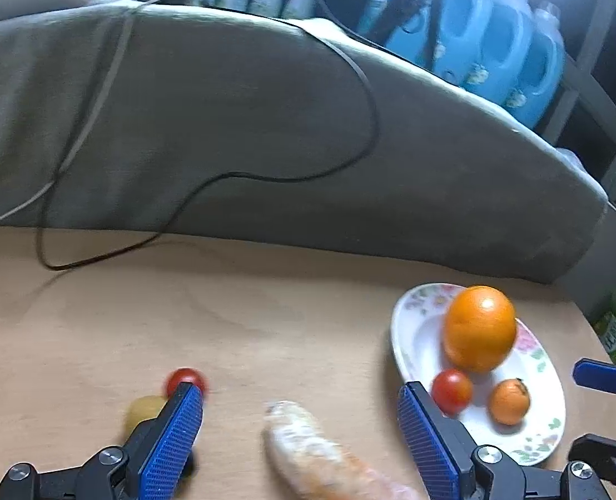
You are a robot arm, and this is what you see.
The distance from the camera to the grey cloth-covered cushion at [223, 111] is 23 cm.
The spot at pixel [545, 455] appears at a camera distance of 17 cm.
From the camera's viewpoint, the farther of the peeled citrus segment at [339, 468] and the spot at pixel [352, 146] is the spot at pixel [352, 146].
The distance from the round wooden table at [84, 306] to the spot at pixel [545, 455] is 34 cm.
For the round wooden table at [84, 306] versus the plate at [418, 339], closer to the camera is the round wooden table.
